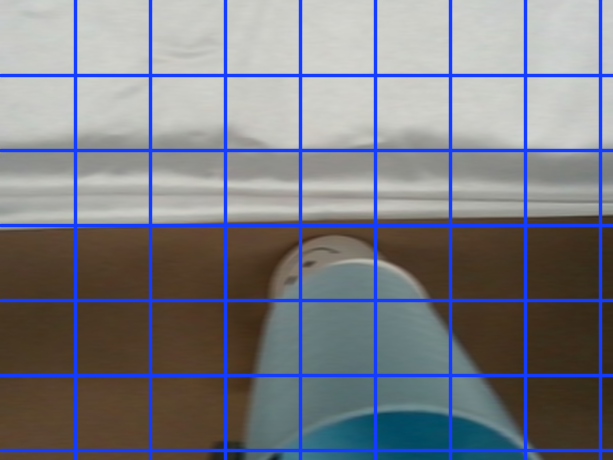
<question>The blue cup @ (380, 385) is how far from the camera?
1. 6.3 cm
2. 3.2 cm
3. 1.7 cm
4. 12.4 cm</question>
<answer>4</answer>
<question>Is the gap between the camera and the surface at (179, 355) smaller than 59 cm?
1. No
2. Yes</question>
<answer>2</answer>
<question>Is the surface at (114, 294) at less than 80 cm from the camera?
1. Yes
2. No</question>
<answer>1</answer>
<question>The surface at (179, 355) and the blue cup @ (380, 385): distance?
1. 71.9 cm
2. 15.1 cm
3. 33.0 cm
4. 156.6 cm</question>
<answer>3</answer>
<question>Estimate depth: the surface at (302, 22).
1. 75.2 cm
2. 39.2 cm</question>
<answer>2</answer>
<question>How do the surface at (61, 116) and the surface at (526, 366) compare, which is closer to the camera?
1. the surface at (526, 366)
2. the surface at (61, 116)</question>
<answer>2</answer>
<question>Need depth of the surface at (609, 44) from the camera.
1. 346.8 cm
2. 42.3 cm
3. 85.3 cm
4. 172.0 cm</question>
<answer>2</answer>
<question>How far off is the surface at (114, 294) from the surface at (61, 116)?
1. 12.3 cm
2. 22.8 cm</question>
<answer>1</answer>
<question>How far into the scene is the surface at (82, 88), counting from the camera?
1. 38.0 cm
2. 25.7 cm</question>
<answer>1</answer>
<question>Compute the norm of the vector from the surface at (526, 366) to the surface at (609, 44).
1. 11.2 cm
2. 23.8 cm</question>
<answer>2</answer>
